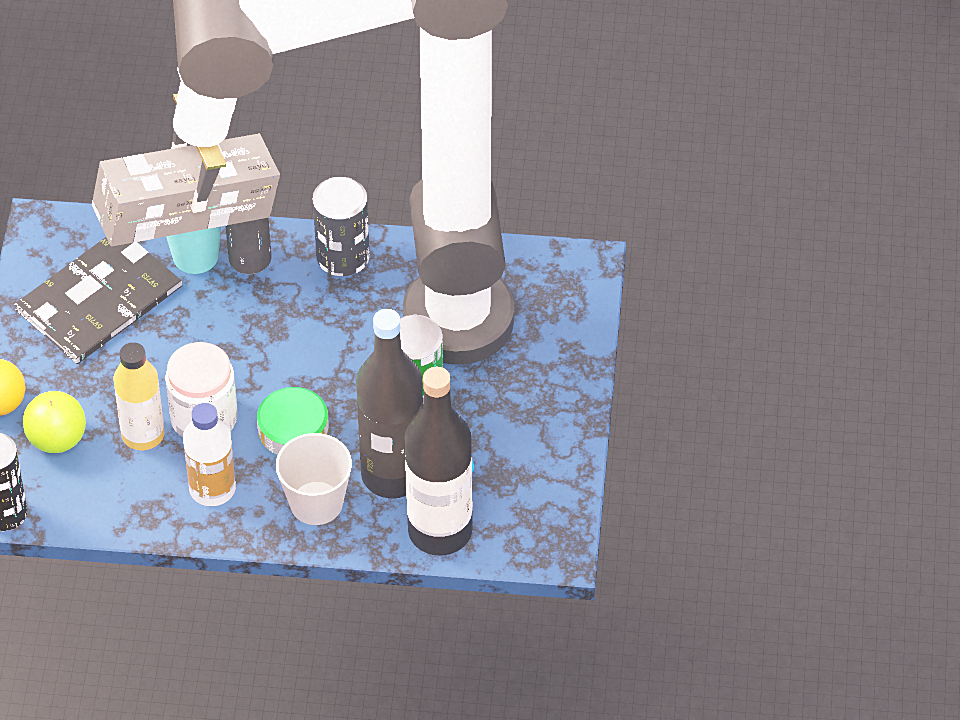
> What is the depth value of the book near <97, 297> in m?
4.65
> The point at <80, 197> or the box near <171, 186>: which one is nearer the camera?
box near <171, 186>
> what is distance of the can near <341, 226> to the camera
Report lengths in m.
4.60
